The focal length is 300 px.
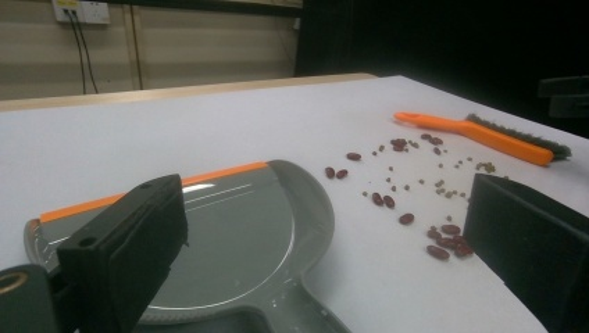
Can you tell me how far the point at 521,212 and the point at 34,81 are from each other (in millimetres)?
1477

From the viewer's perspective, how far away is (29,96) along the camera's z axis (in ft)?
3.635

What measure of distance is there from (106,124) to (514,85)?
0.934 m

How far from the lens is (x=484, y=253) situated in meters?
0.084

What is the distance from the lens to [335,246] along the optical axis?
0.220 meters

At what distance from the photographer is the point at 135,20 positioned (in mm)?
1241

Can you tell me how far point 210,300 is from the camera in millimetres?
167

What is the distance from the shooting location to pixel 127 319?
63 mm

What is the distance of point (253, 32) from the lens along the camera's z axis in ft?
5.126

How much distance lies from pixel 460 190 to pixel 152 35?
142.3 cm

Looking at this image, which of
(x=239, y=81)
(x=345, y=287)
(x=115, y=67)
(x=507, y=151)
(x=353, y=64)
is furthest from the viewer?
(x=239, y=81)

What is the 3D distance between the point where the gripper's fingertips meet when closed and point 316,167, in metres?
0.199

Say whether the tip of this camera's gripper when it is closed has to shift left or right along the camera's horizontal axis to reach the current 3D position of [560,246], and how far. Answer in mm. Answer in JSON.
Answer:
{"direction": "right", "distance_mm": 46}

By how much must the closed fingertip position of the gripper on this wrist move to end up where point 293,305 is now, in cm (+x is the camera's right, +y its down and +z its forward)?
(-1.0, 6.4, 4.0)

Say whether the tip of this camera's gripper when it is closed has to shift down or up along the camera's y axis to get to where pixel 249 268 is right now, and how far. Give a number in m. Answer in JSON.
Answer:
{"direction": "down", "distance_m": 0.058}

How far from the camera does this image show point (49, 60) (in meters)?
1.100

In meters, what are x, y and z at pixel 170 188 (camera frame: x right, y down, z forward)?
(-0.034, 0.006, 0.082)

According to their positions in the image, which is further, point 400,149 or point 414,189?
point 400,149

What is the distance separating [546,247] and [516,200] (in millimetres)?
12

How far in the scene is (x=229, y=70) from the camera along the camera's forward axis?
159.2cm

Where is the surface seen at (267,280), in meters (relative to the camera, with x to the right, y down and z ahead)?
(-0.017, 0.071, 0.186)

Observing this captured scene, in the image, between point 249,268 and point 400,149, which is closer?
point 249,268

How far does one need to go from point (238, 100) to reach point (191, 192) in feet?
0.764

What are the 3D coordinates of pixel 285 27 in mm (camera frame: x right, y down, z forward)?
(-51, -766, 1647)

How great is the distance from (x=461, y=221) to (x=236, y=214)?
195 mm

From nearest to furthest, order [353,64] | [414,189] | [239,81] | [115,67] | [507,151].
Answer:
[414,189] < [507,151] < [115,67] < [353,64] < [239,81]

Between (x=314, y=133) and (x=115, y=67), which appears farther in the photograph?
(x=115, y=67)
